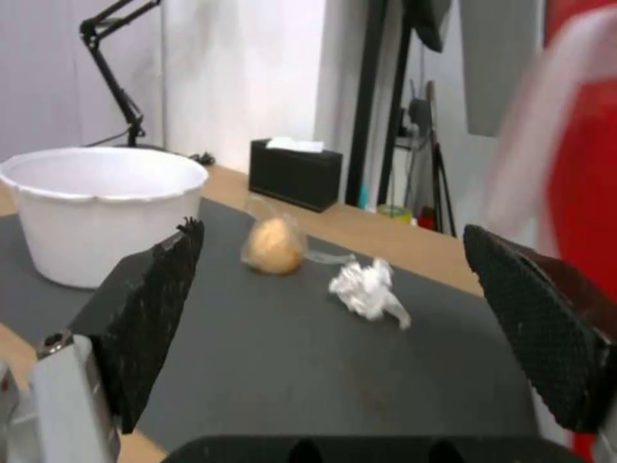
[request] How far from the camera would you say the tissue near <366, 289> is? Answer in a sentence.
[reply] The tissue near <366, 289> sits about 389 mm away.
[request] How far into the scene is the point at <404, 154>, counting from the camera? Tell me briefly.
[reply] About 1868 mm from the camera.
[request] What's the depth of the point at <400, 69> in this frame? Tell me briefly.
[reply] 1328 mm or so.
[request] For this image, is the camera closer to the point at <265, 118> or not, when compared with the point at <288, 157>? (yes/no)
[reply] No
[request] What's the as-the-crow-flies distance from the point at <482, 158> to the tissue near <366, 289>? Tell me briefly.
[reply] Roughly 2671 mm in a straight line.
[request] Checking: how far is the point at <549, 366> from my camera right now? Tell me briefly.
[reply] Around 83 mm.
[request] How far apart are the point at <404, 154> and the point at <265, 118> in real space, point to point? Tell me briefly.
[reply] Close to 1198 mm.
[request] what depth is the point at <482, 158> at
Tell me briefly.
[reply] Close to 2620 mm.
